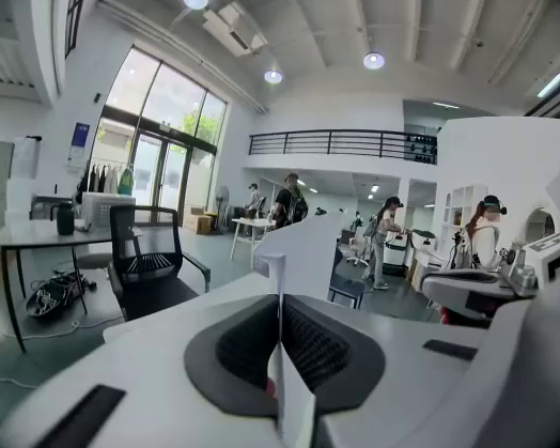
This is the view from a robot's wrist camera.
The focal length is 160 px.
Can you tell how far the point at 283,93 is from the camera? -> 5.63 meters
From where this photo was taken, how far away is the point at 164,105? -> 3.46 meters
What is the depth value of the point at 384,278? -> 3.23 meters
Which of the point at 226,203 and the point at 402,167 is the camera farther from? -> the point at 226,203
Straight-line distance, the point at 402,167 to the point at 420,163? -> 0.58 meters
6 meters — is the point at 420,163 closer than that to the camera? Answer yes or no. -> yes
